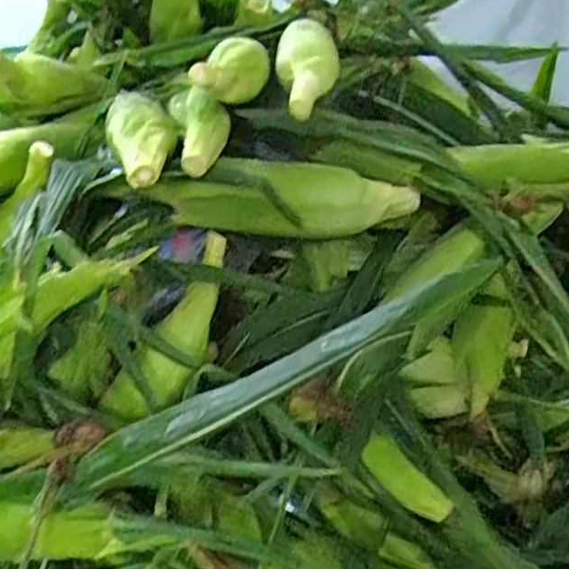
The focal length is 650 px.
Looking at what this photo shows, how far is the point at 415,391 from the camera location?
1.953 feet

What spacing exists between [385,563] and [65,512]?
0.263 metres

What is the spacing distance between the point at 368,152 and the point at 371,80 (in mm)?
122

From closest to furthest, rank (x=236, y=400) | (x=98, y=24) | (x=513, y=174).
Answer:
(x=236, y=400) < (x=513, y=174) < (x=98, y=24)

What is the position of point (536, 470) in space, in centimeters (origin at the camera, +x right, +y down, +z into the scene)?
(21.9, 16.1, 56.5)

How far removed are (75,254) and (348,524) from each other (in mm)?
314

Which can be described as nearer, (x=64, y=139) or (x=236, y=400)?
(x=236, y=400)

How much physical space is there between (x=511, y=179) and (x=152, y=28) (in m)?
0.458

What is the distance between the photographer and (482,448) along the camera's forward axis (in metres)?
0.584

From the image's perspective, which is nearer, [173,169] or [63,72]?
[173,169]

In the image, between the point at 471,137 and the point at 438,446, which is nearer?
the point at 438,446

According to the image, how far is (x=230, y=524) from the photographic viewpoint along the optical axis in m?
0.531

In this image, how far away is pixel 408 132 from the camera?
644 mm

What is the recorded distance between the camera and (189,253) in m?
0.562

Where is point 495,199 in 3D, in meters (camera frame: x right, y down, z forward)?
(0.195, -0.079, 0.600)

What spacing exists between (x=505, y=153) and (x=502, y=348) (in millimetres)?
188

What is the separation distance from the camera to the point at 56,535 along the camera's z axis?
42.8 centimetres

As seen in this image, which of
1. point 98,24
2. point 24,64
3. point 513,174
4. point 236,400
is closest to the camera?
point 236,400

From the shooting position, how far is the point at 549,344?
54.6 centimetres

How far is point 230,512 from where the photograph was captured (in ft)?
1.751

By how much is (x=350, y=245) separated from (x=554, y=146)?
20.9 centimetres

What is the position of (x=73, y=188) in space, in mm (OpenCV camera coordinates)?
(-171, -78, 524)

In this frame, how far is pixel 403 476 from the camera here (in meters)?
0.506
